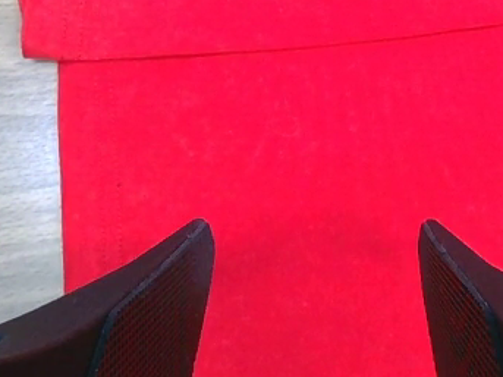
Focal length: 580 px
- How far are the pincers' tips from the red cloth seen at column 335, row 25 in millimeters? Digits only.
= 115
